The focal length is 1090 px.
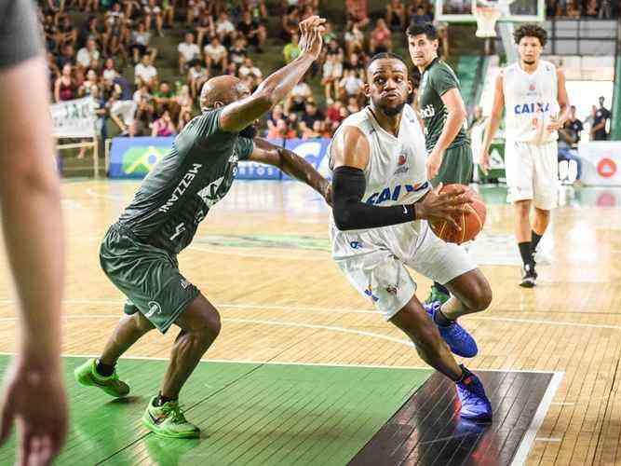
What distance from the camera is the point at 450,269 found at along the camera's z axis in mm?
5453

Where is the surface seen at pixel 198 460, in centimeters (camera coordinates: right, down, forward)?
(-49, 99, 472)

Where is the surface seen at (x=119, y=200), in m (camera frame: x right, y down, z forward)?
(-3.08, -0.52, 17.55)

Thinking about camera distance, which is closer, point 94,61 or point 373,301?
point 373,301

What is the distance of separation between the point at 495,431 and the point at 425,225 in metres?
1.10

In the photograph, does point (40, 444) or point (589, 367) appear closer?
point (40, 444)

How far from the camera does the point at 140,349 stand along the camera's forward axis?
703cm

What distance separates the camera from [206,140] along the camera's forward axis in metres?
5.04

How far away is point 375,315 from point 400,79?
3.28 meters

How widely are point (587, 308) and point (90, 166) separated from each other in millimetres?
18065

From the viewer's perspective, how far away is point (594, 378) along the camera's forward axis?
6.11 metres

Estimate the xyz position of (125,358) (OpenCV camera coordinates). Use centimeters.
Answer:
(-116, 78, 677)

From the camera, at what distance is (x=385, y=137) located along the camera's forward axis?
527 centimetres

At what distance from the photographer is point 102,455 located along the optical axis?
15.7 ft

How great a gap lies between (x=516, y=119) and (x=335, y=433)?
5291 mm

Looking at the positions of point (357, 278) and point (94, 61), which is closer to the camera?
point (357, 278)

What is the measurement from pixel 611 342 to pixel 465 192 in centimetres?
267

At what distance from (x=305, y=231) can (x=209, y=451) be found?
339 inches

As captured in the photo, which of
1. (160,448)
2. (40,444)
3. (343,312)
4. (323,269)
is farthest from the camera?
(323,269)

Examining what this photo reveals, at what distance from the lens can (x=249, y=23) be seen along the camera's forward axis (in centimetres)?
2812

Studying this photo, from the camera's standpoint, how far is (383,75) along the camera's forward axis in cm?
515

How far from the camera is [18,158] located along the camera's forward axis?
4.23ft

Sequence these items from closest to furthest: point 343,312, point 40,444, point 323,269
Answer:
point 40,444
point 343,312
point 323,269
